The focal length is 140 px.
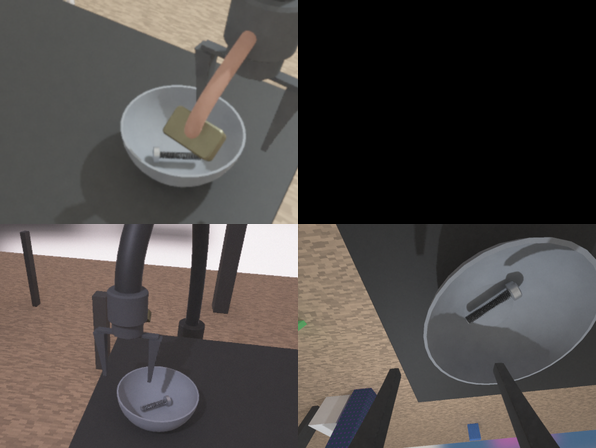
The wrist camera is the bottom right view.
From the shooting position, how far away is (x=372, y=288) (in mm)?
169

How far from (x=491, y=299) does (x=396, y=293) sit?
0.401ft

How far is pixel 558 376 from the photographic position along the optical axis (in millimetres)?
313

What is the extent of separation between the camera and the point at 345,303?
3.727ft

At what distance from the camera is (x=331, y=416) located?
1.75 metres

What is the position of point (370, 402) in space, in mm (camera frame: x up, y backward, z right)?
(-883, -1832, -1018)

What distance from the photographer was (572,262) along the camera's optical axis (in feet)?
0.37

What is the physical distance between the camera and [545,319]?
177 mm

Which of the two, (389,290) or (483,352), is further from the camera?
(483,352)

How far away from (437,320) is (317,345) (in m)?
1.78

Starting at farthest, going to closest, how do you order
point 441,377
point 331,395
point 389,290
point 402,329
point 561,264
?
1. point 331,395
2. point 441,377
3. point 402,329
4. point 389,290
5. point 561,264

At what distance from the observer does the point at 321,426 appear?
1729 millimetres

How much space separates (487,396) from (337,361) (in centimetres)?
211.2

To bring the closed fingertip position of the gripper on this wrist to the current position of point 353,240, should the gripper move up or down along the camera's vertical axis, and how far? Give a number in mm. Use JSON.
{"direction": "up", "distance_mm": 124}

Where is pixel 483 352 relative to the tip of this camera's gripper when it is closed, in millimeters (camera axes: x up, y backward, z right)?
(3, -92, 56)

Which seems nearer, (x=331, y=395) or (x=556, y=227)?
(x=556, y=227)

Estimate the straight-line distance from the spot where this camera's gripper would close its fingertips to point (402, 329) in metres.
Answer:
0.12

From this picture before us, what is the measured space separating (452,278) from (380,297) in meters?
0.12

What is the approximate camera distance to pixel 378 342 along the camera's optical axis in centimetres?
140.8

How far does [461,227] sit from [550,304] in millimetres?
133

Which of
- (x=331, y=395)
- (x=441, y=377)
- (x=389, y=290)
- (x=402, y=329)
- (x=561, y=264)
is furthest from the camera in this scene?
(x=331, y=395)

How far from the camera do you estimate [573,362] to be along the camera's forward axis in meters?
0.28

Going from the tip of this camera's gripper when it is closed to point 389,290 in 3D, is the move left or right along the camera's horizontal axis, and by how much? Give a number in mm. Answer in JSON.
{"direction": "left", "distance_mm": 72}

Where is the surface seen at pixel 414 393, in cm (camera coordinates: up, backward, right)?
(-13.5, -32.4, -7.5)

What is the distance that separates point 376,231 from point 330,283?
4.061 ft

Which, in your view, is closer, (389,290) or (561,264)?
(561,264)

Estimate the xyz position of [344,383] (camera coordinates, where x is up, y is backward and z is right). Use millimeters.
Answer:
(-624, -1813, -1342)
